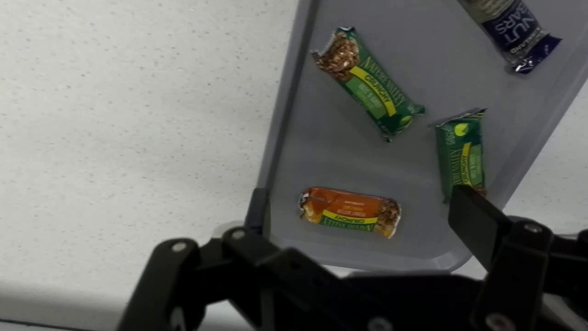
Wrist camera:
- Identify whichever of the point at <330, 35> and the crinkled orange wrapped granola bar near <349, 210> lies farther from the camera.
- Probably the crinkled orange wrapped granola bar near <349, 210>.
